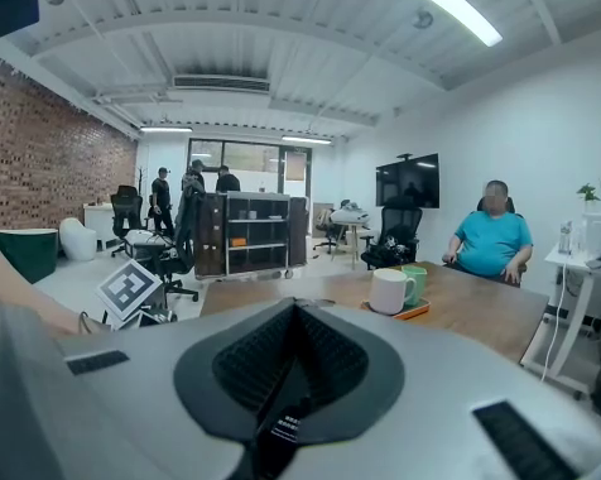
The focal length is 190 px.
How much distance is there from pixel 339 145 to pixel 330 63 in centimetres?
253.9

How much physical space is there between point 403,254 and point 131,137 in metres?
5.86

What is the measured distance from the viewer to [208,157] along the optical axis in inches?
148.31

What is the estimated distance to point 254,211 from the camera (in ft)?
6.92

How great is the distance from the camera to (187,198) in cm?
145.6

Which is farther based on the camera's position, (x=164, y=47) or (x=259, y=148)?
(x=259, y=148)

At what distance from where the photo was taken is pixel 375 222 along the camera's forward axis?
367.8cm

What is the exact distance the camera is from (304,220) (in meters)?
2.38

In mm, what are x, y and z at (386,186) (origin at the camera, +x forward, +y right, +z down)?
(2877, 1422, -839)

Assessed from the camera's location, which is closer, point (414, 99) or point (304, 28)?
point (304, 28)

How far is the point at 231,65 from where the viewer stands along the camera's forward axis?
6.105 feet

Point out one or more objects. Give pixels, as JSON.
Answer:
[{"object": "teal shirt", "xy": [493, 241]}]

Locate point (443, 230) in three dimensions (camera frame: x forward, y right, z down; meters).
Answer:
(2.291, 1.960, -0.064)

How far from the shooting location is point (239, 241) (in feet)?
6.72

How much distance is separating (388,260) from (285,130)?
3658 mm

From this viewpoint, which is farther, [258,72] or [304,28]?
[258,72]

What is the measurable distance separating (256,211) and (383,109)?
3153mm

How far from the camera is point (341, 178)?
14.884 ft
